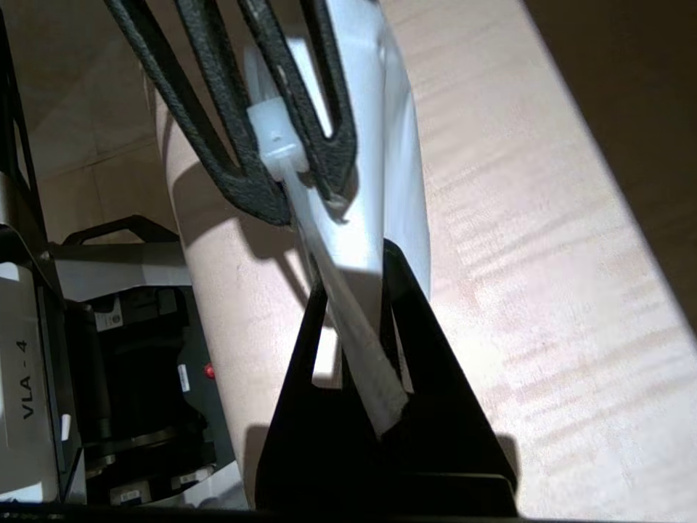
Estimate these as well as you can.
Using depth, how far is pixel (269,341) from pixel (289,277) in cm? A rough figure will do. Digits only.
3
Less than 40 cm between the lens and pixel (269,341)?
Yes
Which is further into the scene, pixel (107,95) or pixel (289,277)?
pixel (107,95)
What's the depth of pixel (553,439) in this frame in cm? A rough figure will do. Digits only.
20
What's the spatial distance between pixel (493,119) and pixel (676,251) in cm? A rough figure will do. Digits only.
10
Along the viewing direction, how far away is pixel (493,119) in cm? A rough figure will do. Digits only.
24
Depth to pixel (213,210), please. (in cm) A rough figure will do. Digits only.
23
